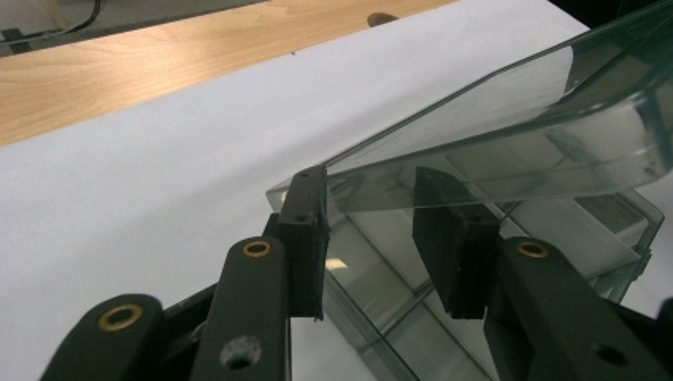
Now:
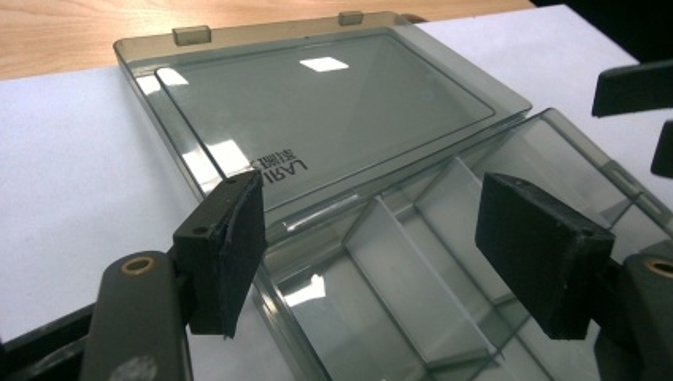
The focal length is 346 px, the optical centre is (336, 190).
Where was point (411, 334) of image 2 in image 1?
[406, 273]
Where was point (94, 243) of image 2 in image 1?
[166, 237]
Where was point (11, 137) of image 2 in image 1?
[89, 168]
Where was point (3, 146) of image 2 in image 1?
[86, 175]
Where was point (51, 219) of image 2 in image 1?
[133, 224]
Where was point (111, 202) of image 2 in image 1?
[171, 206]
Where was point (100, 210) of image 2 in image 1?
[165, 213]
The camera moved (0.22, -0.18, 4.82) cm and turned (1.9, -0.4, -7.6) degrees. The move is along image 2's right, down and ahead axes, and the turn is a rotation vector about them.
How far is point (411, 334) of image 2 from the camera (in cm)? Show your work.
Same point in image 1: (406, 273)
Lens distortion: small
With the camera's turn undone = (406, 273) rotated by (-1.9, 0.4, 7.6) degrees = (397, 294)
Shift in y = 294 - 334 = -40 px
Pixels from centre = 294 - 190 = 104 px
Depth = (focal length · move down - pixels from centre · move ahead) / shift = (346 · (-0.18) - 104 · 4.82) / (-40) = (-62.28 - 501.28) / (-40) = -563.56 / (-40) = 14.1 cm
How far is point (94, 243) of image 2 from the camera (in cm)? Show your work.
Same point in image 1: (166, 237)
Lens distortion: small
With the camera's turn undone = (166, 237) rotated by (-1.9, 0.4, 7.6) degrees = (163, 226)
Shift in x = 163 - 94 = 69 px
Pixels from centre = 163 - 336 = -173 px
Depth = (focal length · move right - pixels from centre · move ahead) / shift = (346 · 0.22 - (-173) · 4.82) / 69 = (76.12 - (-833.86)) / 69 = 909.98 / 69 = 13.2 cm
